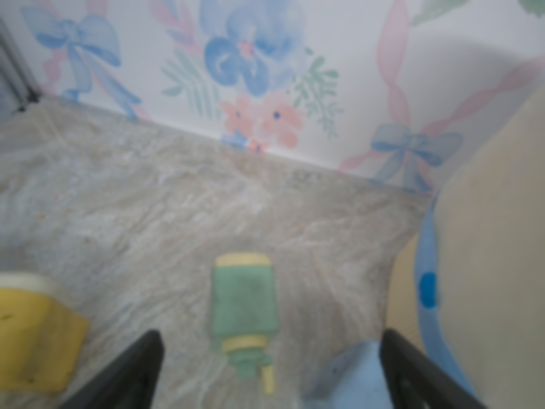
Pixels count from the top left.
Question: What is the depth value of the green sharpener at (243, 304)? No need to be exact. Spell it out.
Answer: eighteen centimetres

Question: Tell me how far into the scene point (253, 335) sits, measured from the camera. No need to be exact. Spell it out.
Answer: seventeen centimetres

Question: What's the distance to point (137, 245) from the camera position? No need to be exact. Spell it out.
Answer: twenty-seven centimetres

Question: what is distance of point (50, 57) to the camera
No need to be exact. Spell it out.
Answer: thirty-eight centimetres

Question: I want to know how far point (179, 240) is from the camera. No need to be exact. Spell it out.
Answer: twenty-eight centimetres

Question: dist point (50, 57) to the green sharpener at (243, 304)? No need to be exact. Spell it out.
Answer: fifty centimetres

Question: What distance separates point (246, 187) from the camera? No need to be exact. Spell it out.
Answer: thirty-six centimetres

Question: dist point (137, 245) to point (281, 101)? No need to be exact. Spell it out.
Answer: twenty-nine centimetres

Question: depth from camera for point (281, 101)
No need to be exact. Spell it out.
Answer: thirty-seven centimetres

